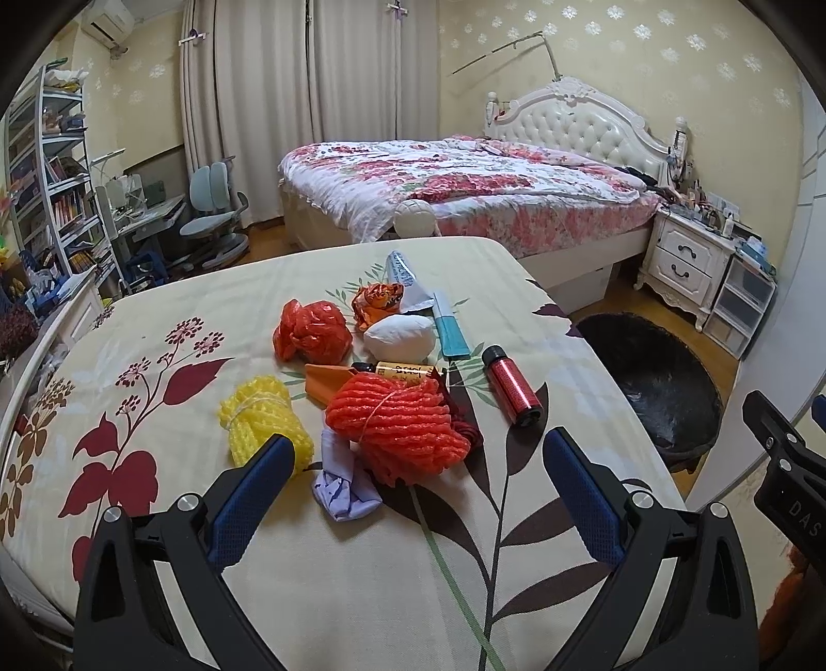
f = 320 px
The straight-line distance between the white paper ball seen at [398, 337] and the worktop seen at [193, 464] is one hundred ninety millimetres.
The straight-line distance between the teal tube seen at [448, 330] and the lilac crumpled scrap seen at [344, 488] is one hundred seventy-four millimetres.
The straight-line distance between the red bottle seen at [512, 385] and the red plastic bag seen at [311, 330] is one hundred sixty-one millimetres.
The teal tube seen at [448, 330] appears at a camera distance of two hundred ninety-one millimetres.
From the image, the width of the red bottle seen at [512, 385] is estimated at twenty-six millimetres.
